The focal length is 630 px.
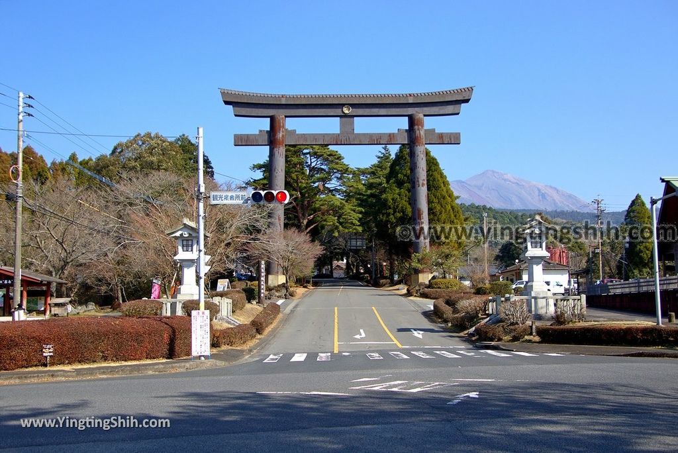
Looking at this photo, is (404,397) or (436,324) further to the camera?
(436,324)

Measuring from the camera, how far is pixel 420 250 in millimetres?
55188

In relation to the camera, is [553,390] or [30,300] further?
[30,300]

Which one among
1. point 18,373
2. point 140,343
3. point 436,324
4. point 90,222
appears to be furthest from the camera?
point 90,222

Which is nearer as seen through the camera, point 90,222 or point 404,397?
point 404,397

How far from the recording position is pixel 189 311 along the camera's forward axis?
26.3 metres

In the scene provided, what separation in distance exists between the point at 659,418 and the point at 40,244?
40857 mm

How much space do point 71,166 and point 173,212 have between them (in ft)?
109

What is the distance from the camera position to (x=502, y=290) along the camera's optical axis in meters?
42.2

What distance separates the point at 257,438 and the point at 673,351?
697 inches

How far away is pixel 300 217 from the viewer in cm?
6850

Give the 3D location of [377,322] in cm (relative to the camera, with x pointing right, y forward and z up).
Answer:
(227, 3669, -564)

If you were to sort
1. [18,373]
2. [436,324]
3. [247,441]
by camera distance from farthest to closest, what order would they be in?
[436,324] → [18,373] → [247,441]

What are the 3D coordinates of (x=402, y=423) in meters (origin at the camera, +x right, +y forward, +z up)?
(0.84, 8.35, -2.63)

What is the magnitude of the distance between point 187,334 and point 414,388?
11853 millimetres

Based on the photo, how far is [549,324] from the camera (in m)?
28.0

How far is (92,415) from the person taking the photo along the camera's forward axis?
9.29 m

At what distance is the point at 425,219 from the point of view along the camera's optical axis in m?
54.4

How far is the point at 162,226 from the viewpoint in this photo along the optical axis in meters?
39.9

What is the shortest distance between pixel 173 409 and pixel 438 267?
153 feet

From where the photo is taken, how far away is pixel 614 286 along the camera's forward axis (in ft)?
151

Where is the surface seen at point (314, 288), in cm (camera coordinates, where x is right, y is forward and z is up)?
(-266, 6719, -664)

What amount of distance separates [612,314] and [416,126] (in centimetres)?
2321
